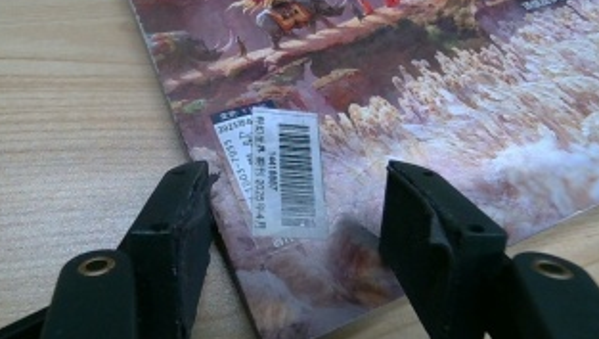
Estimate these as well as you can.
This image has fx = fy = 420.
- What's the depth to point column 37, row 271?
- ~9.5 cm.
- Give me the depth of the magazine at column 427, row 85.
- ~14.5 cm.
- Camera distance of point column 104, row 161?
- ~11.2 cm.
- Looking at this photo, what's the depth of point column 347, row 242?
- ~9.9 cm.
- Depth ordering question: point column 454, row 251 in front of point column 171, row 27 relative to the camera? (yes/no)
- Yes.
